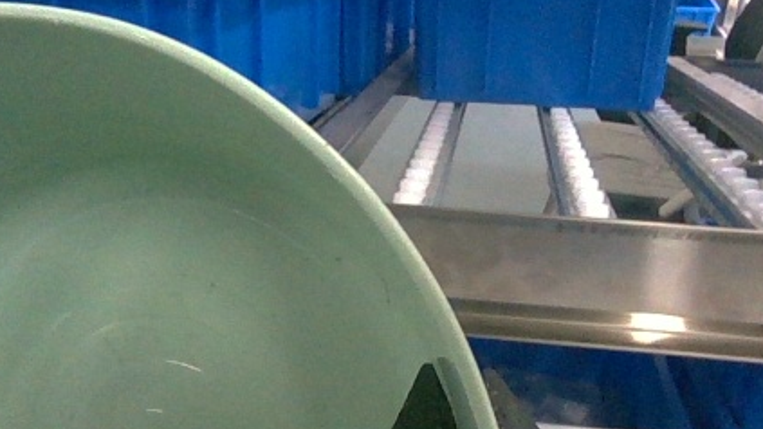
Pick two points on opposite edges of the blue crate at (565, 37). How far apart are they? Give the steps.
Real span ≈ 32.1 cm
Edges: (413, 30), (670, 42)
Span in the image = √((670 − 413)² + (42 − 30)²) = 257 px
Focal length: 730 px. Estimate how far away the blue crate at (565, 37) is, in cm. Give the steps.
Depth = focal length × real span / span in the image = 730 × 32.1 / 257 = 91.2 cm
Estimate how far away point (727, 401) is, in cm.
90.7
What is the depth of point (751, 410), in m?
0.86
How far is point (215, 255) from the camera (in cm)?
11.0
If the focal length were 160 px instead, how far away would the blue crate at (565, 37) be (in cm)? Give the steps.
Depth = focal length × real span / span in the image = 160 × 32.1 / 257 = 20.0 cm
